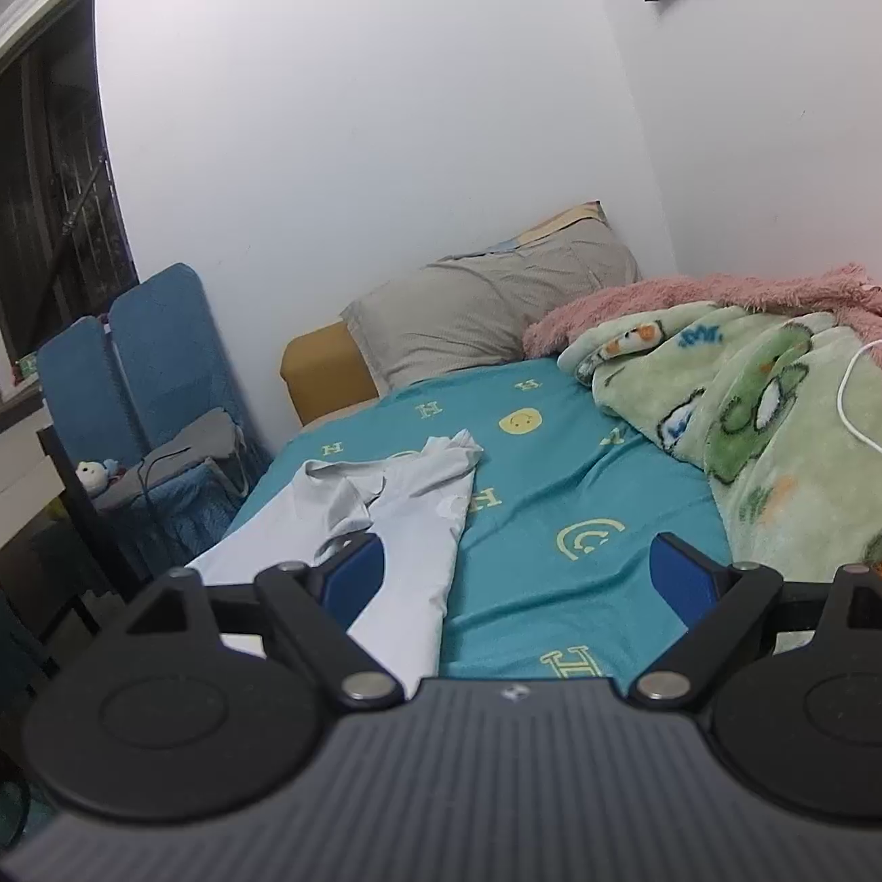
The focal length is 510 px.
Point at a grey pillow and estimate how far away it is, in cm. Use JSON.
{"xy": [488, 311], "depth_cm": 109.9}
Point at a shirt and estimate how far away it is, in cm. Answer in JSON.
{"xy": [408, 537], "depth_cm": 53.6}
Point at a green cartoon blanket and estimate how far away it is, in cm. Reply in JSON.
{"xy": [781, 435], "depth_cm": 37.1}
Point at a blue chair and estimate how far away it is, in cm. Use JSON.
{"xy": [157, 367], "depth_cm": 122.0}
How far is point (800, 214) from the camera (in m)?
0.724
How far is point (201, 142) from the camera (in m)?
1.068
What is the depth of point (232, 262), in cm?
120.5
